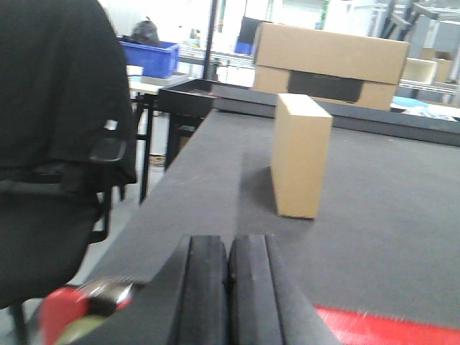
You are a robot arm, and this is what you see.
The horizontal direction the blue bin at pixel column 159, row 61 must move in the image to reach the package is right.
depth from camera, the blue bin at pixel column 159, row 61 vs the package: farther
